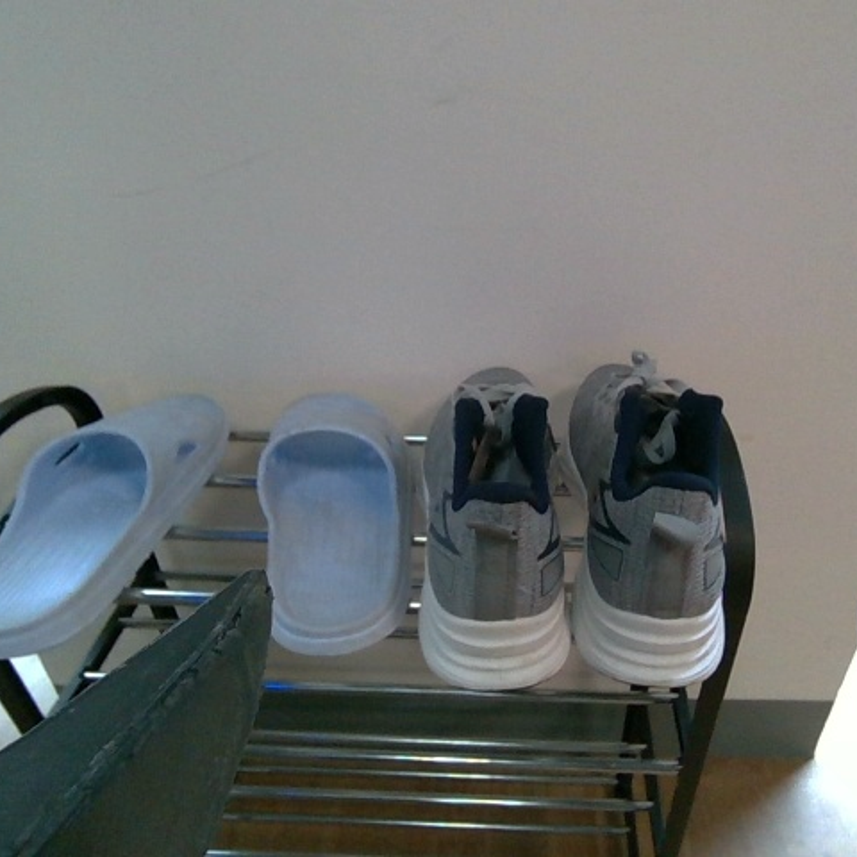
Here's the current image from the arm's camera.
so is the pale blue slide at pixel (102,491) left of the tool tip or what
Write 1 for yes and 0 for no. 1
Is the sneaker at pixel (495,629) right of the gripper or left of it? left
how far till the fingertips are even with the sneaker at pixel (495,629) ~19.7 centimeters
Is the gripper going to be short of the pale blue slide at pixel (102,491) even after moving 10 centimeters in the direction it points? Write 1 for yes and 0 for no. 1
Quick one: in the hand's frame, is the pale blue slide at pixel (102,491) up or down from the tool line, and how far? 18.9 centimeters down
